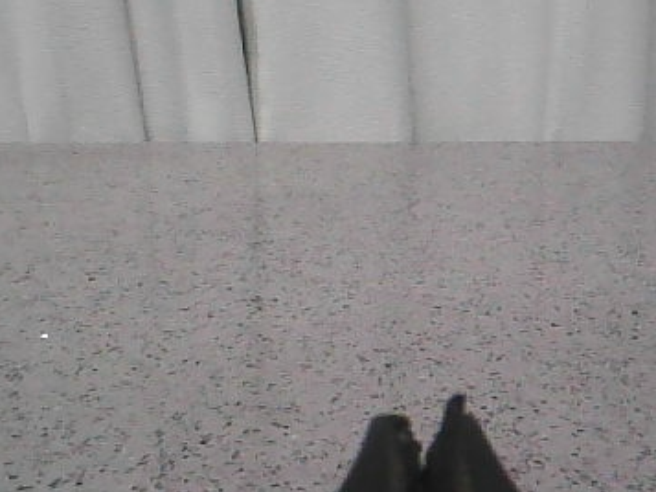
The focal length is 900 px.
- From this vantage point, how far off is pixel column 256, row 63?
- I'd say 59.4 cm.
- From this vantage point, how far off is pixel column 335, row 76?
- I'd say 59.3 cm.
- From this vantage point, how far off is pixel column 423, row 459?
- I'd say 11.0 cm.
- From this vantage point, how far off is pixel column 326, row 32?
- I'd say 58.1 cm.
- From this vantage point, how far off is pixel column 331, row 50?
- I'd say 58.6 cm.
